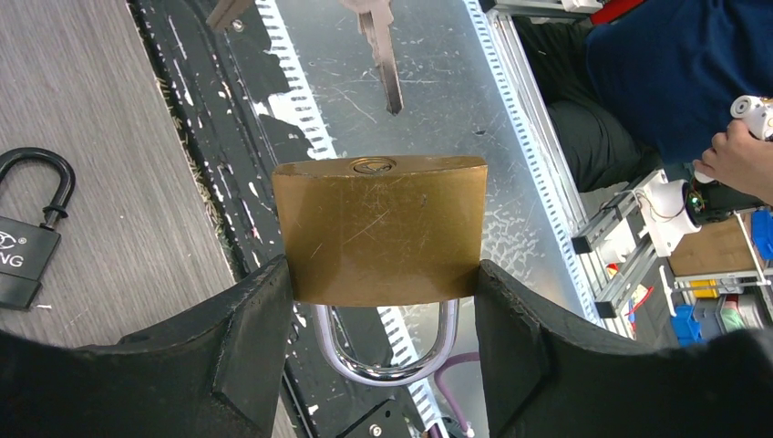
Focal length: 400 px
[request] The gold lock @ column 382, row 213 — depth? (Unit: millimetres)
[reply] It's roughly 120 millimetres from the lens.
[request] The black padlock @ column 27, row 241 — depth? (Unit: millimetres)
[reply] It's roughly 231 millimetres from the lens.
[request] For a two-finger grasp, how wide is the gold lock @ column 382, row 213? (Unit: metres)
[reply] 0.06 metres or so.
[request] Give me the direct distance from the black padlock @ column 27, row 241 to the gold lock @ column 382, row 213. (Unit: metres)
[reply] It comes to 0.24 metres.
